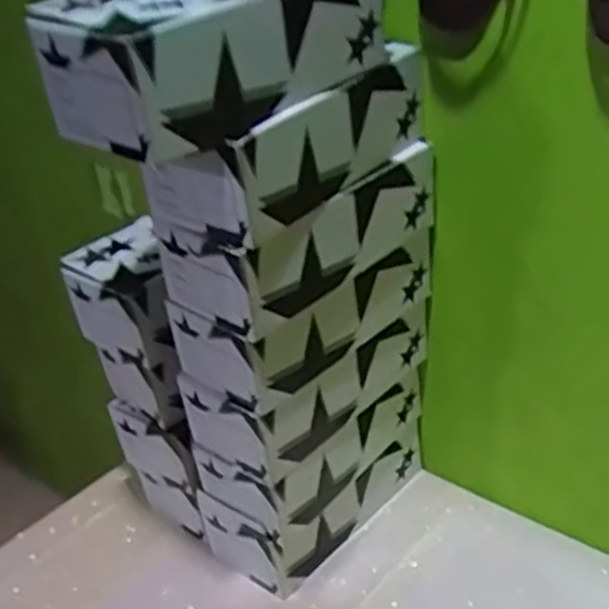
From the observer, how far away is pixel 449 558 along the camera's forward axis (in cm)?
92.7

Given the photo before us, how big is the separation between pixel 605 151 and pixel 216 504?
55.7 centimetres

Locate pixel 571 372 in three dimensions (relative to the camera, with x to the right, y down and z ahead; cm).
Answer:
(28.4, 7.3, 84.4)

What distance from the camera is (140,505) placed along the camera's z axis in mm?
1069

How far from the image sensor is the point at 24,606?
3.179ft

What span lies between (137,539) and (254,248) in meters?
0.545

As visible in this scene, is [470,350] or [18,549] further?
[18,549]

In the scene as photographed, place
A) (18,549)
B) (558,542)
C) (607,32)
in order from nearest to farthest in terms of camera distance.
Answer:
(607,32)
(558,542)
(18,549)

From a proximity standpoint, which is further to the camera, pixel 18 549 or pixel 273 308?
pixel 18 549

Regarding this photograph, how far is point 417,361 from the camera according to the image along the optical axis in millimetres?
960

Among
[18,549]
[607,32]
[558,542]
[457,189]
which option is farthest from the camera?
[18,549]

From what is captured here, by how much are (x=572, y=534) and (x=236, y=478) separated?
1.330 ft

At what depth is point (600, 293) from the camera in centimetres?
77.6

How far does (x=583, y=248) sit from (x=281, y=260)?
29.8 cm

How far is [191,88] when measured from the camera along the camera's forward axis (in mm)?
565

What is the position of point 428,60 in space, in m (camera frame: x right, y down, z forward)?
(0.117, -0.229, 0.757)

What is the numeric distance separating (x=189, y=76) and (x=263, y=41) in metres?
0.078

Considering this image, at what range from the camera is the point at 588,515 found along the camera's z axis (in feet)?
2.969

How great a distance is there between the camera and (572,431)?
34.23 inches

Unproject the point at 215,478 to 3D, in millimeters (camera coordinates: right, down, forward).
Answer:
(-97, 191, 882)

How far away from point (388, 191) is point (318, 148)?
4.88 inches

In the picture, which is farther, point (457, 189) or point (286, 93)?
point (457, 189)

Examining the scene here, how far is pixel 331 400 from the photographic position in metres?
0.844
